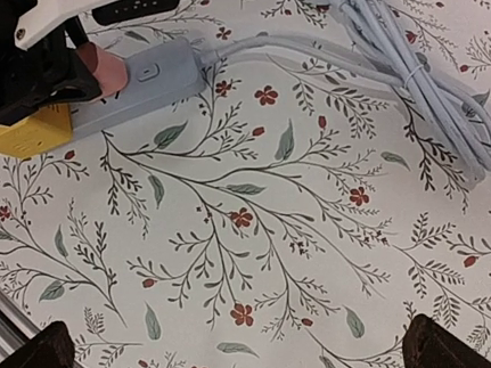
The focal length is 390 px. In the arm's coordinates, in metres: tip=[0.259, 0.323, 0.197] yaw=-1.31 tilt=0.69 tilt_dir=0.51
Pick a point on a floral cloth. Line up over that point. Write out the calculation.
Floral cloth: pixel (238, 250)
Spot straight below the gripper: (287, 274)
Gap right in the picture ~ -0.036 m
Gap up in the picture ~ 0.019 m
Picture right, in the arm's axes = (cos(yaw), sin(yaw)) = (cos(-1.31), sin(-1.31)) = (0.258, -0.966)
Picture up, in the arm's axes = (-sin(yaw), cos(yaw)) = (0.966, 0.258)
Move = gap right * picture right + gap up * picture up = -0.036 * (0.258, -0.966) + 0.019 * (0.966, 0.258) = (0.009, 0.040) m
Target = tip + move = (0.259, 0.323) + (0.009, 0.040) = (0.268, 0.363) m
Length of the move = sqrt(0.009**2 + 0.040**2) = 0.041 m
Lined up before moving (within 0.02 m)? 0.041 >= 0.02, so no
